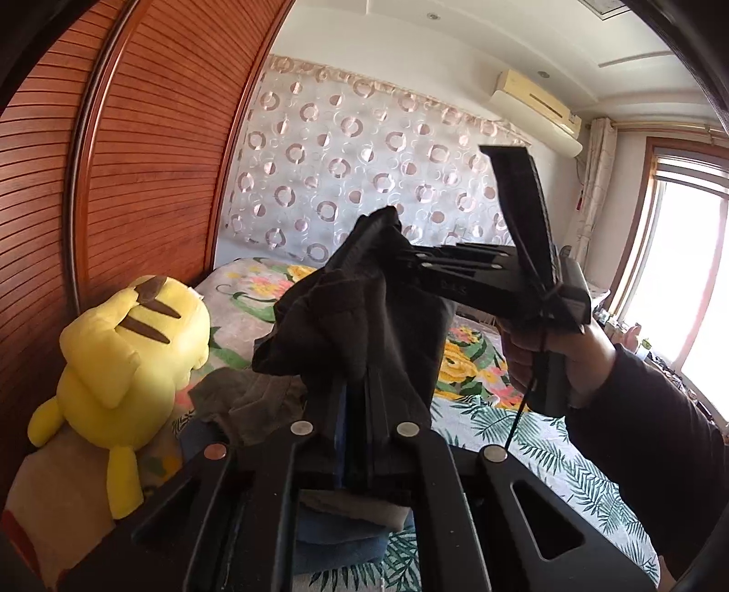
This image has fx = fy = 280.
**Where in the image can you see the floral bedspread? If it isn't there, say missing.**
(x=465, y=364)

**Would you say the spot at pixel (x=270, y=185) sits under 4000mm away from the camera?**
yes

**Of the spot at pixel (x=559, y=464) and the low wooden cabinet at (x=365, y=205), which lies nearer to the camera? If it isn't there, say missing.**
missing

